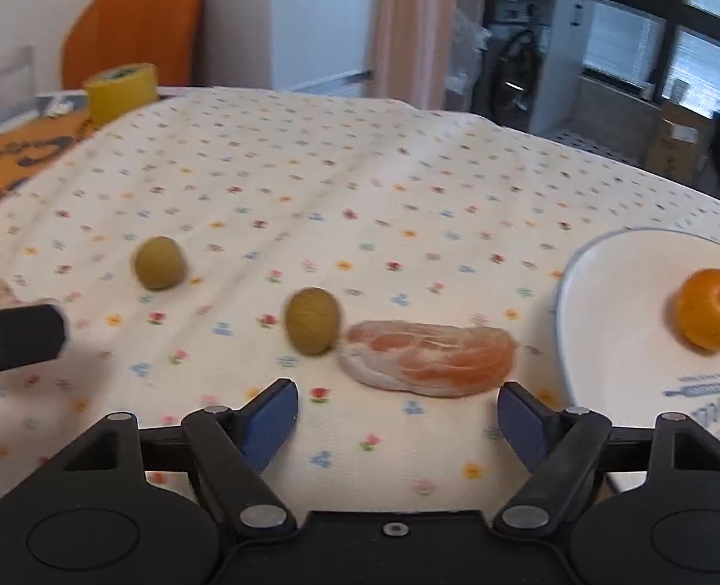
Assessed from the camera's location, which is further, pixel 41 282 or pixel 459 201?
pixel 459 201

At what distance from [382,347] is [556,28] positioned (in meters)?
2.10

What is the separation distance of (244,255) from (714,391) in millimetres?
254

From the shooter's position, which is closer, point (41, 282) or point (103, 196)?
point (41, 282)

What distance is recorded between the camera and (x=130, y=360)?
17.8 centimetres

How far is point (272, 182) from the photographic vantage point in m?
0.29

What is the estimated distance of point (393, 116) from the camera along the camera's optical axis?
38.4 cm

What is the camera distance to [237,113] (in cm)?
38.8

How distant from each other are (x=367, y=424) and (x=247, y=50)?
90.4 cm

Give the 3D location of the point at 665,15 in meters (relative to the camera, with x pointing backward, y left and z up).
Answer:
(-1.665, -1.655, 1.534)

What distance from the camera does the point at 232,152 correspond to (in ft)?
1.07

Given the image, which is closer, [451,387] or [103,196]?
[451,387]

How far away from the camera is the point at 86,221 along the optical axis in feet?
0.83

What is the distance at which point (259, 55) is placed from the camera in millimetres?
819

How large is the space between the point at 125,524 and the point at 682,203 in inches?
16.66

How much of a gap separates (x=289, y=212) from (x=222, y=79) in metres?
0.83

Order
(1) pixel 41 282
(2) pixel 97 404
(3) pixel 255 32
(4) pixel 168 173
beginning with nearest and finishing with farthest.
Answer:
(2) pixel 97 404 → (1) pixel 41 282 → (4) pixel 168 173 → (3) pixel 255 32

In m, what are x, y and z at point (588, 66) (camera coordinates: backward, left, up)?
(-2.152, -1.336, 1.353)

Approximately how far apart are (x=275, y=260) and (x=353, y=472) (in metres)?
0.12

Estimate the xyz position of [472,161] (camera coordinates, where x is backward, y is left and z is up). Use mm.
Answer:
(-332, -88, 103)

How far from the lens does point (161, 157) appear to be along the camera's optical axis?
0.32 meters

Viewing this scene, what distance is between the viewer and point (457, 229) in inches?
10.21

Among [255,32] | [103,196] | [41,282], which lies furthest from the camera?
[255,32]
